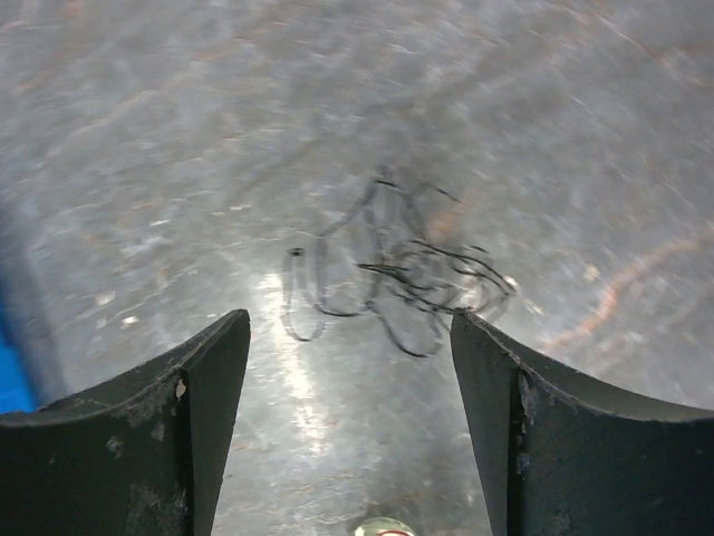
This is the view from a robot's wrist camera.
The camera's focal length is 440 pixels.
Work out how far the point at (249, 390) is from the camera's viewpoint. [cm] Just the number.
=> 30.9
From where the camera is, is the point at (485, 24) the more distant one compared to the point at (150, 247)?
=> No.
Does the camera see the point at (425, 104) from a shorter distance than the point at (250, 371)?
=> Yes.
